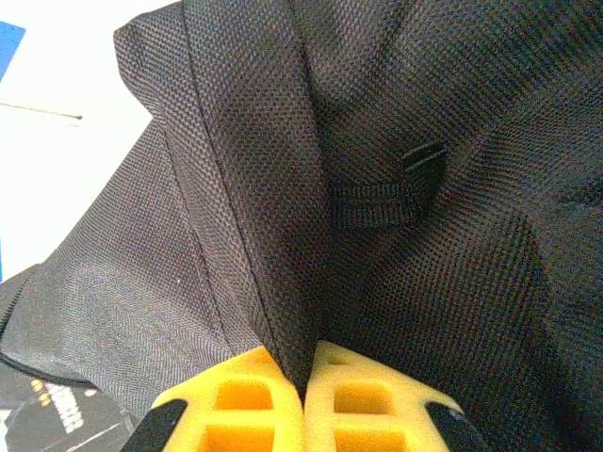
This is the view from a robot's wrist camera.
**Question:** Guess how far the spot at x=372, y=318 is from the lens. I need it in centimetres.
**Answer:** 11.2 centimetres.

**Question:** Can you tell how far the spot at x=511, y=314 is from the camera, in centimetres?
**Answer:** 9.1 centimetres.

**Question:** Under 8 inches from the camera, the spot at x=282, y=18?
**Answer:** Yep.

